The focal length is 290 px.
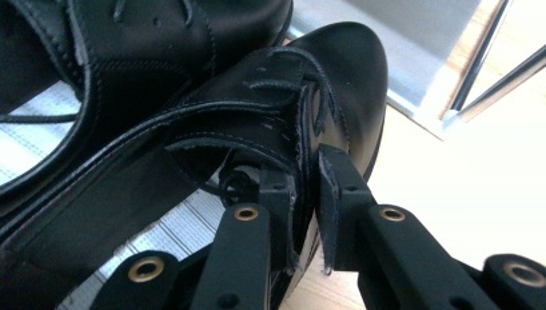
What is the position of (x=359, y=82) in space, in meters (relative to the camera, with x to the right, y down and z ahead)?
(0.053, -0.045, 0.178)

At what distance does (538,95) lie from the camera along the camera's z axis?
0.896 feet

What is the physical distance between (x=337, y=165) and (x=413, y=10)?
280mm

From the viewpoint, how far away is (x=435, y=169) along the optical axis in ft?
0.72

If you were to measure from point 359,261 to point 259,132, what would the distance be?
0.05 metres

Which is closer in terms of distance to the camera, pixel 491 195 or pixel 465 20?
pixel 491 195

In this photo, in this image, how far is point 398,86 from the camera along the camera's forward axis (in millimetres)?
245

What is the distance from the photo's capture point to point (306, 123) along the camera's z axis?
0.09m

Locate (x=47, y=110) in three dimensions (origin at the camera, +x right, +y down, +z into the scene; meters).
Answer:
(-0.148, -0.029, 0.189)

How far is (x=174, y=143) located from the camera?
97 mm

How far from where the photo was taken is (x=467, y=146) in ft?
0.77

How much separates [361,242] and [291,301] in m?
0.11

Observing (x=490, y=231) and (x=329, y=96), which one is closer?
(x=329, y=96)

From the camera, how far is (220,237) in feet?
0.21

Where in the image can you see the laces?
(323, 100)

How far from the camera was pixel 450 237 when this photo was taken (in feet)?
0.65

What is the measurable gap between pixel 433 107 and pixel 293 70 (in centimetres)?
17.6

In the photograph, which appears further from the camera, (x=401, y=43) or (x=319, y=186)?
(x=401, y=43)
